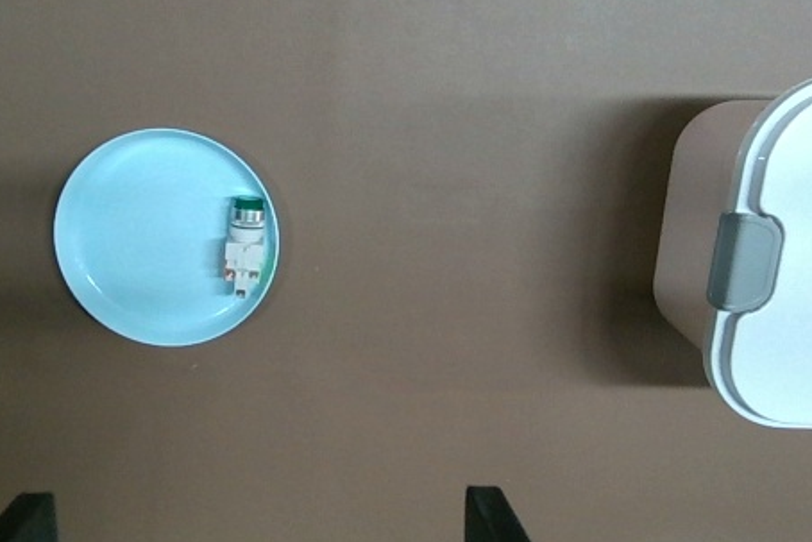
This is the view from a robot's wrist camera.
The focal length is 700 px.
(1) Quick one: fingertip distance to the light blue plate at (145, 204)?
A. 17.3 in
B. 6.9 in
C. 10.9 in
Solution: A
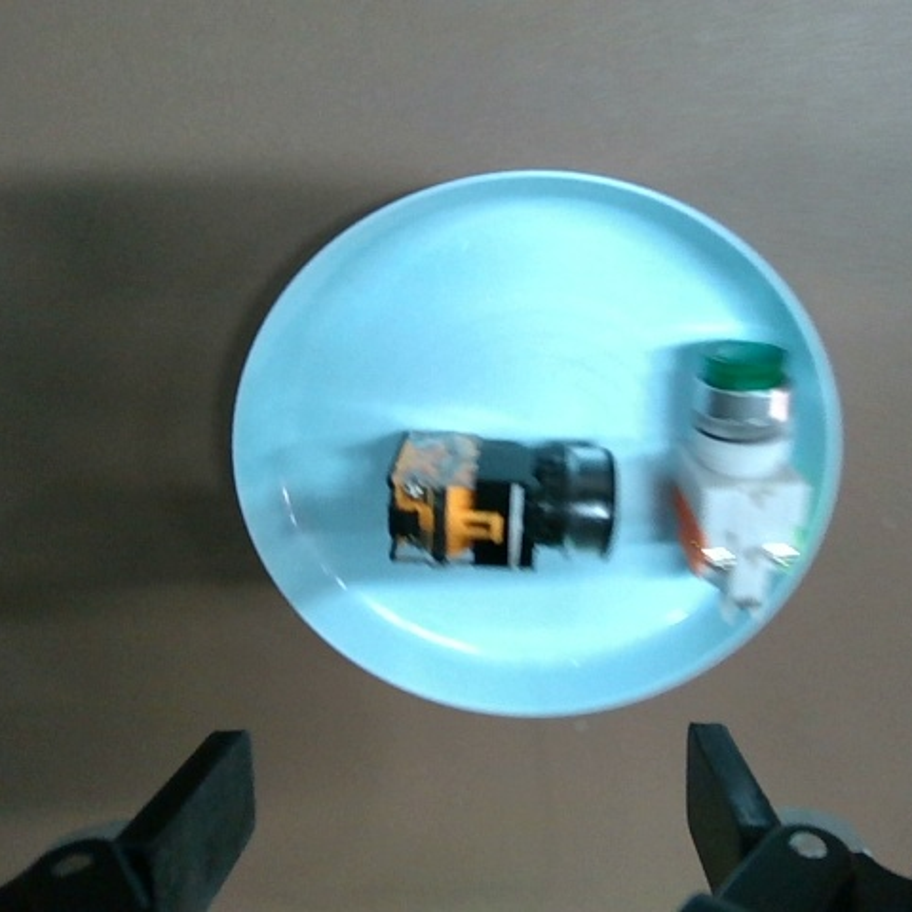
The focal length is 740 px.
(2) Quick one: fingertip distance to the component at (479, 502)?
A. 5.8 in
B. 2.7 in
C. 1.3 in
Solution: B
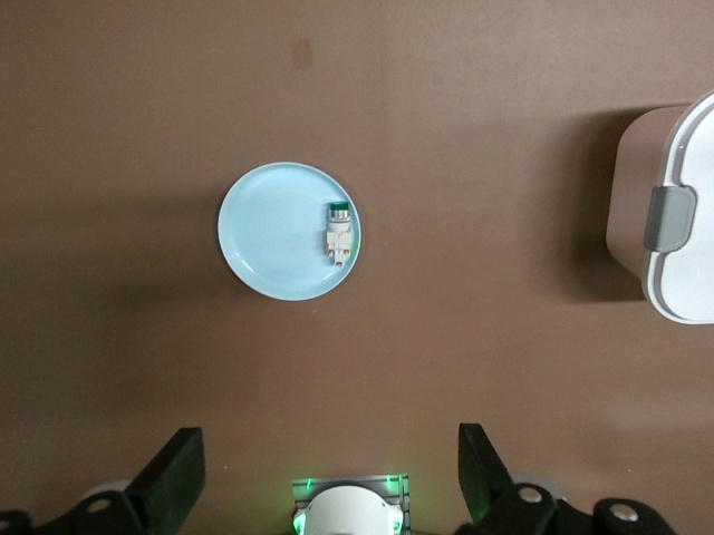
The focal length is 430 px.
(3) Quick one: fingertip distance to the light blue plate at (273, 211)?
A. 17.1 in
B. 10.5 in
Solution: A
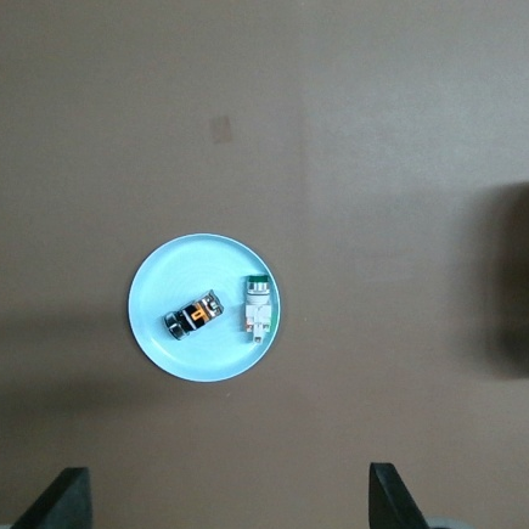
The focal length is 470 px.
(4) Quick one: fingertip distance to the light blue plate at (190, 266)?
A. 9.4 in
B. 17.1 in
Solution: B
